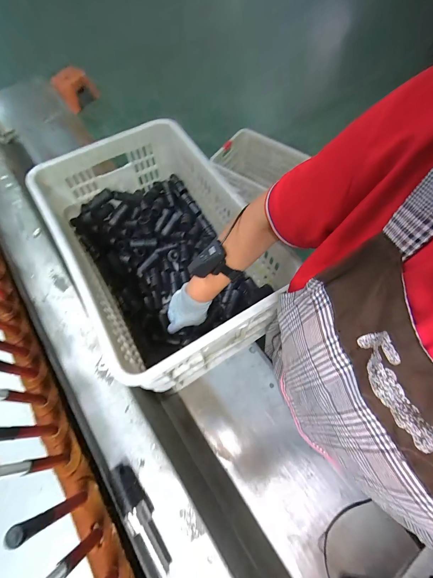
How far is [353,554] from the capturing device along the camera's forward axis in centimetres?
57.2

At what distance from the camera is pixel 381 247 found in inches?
8.20

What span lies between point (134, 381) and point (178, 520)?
22.7cm

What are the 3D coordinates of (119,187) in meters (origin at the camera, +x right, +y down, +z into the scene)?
(-0.283, -0.296, 0.775)

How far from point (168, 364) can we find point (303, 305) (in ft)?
0.72

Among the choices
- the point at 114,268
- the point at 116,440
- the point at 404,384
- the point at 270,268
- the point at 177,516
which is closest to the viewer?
the point at 404,384

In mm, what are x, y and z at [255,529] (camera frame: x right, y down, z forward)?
(79, 484, 534)

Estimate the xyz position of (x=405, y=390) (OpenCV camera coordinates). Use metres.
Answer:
(0.135, 0.072, 0.189)

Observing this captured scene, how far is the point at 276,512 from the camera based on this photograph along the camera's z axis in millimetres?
549

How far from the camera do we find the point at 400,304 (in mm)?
191

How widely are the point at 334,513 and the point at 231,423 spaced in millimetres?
265

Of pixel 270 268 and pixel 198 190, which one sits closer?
pixel 270 268

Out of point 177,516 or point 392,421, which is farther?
point 177,516

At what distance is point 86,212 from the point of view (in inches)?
28.16

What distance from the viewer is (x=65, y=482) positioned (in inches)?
15.81

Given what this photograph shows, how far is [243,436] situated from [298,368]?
0.38 m

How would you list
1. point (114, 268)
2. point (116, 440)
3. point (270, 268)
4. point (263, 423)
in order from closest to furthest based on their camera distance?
point (116, 440), point (270, 268), point (263, 423), point (114, 268)

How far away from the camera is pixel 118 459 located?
1.423 feet

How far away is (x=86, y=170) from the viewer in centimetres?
66.7

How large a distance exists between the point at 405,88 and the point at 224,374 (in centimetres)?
60.4

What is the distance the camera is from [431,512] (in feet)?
0.63

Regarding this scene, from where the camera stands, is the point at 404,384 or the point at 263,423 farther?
the point at 263,423

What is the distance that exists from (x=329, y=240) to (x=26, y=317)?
1.900 ft
